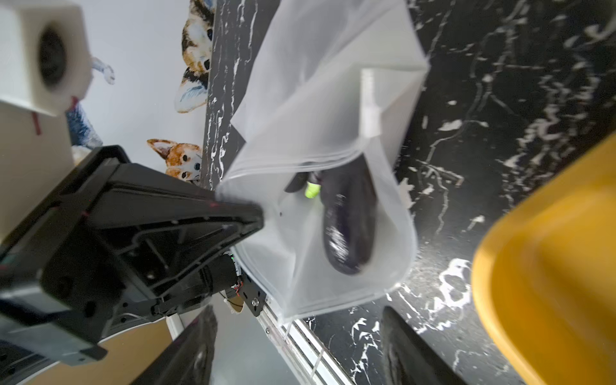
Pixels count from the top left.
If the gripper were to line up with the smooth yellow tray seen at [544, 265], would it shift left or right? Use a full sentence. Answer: Compared with the jaws, the smooth yellow tray seen at [544, 265] is off to the right.
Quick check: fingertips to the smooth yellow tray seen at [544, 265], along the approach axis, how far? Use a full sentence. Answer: The smooth yellow tray seen at [544, 265] lies ahead of the gripper tips, along the gripper axis, by 2.0 in.
